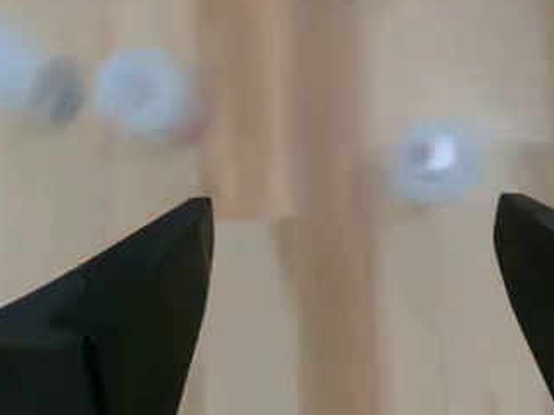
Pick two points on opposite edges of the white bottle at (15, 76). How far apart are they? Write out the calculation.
Physical size ≈ 3.7 cm
Opposite edges: (3, 111), (29, 41)
Size in pixels = √((29 - 3)² + (111 - 41)²) = 75 px
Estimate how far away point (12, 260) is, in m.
0.266
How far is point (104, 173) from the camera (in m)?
0.271
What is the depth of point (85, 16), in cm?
28.5
